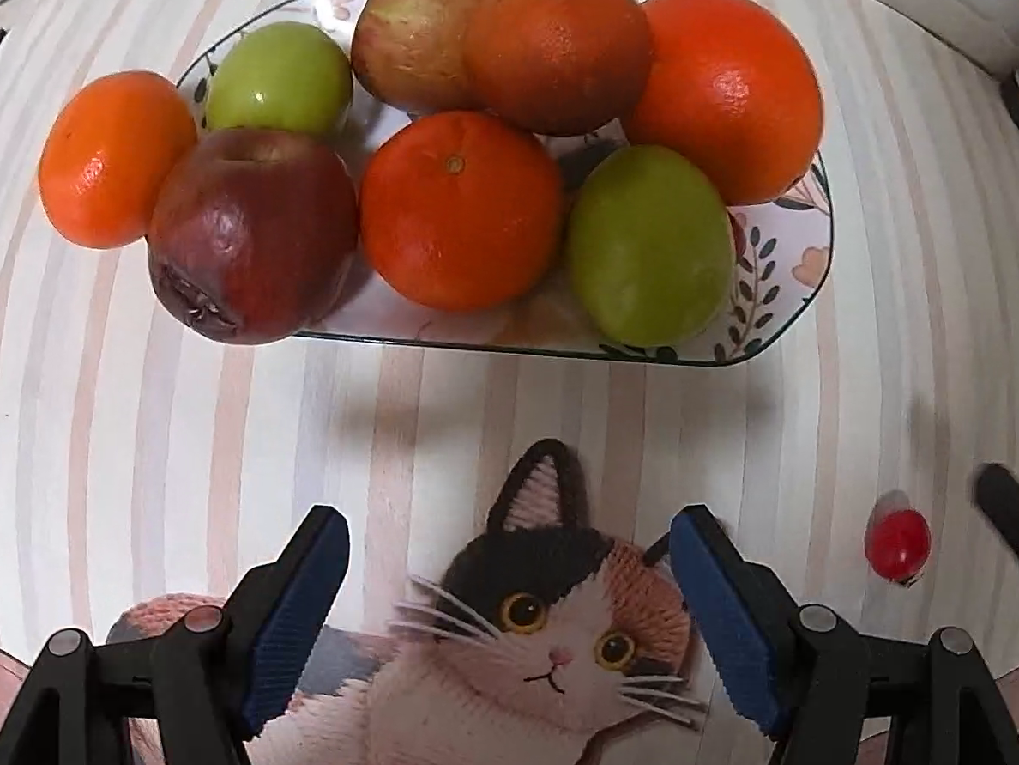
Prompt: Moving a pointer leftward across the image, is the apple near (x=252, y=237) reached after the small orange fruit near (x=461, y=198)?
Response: yes

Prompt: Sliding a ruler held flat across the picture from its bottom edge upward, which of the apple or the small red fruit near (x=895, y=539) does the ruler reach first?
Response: the small red fruit

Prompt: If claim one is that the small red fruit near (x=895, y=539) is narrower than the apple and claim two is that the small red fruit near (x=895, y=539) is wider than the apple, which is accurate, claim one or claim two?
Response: claim one

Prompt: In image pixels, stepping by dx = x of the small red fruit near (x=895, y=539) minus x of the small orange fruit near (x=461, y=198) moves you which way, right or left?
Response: right

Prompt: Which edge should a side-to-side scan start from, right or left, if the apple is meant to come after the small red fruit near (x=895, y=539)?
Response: right

